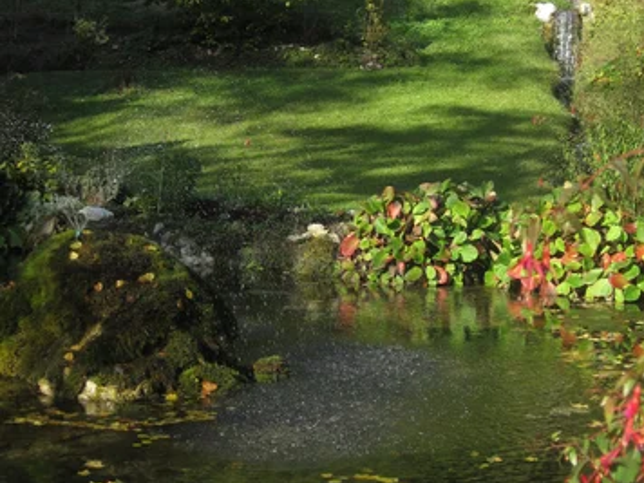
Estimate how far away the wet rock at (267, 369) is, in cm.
951.6
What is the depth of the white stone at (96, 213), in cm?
1346.9
